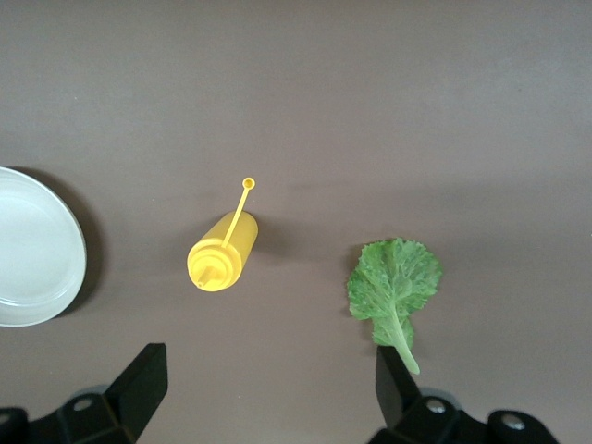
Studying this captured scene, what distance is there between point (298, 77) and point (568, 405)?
0.582m

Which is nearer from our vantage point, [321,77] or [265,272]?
[321,77]

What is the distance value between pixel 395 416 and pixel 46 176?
1.552 feet

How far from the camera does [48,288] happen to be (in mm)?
451

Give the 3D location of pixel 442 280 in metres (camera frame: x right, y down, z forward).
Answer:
(0.188, 0.074, 0.463)

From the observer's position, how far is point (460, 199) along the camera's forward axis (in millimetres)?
441

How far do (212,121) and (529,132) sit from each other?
37.8 centimetres

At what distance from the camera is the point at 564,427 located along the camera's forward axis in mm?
514

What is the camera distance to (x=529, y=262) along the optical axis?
0.459 m

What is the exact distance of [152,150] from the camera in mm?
423

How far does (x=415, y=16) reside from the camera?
39.6 cm

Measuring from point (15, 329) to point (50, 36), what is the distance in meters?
0.371

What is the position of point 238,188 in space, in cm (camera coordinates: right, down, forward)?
(-7.3, -4.3, 43.4)

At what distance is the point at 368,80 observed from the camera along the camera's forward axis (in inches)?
16.12

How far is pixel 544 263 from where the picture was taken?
460 mm

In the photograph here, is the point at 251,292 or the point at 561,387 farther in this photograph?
the point at 561,387

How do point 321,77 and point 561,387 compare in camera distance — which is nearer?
point 321,77

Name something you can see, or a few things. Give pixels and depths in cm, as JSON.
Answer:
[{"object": "green lettuce leaf", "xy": [393, 282], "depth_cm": 44.1}, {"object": "beige-white plate", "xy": [32, 244], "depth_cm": 44.0}, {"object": "yellow squeeze bottle", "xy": [223, 254], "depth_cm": 29.8}]
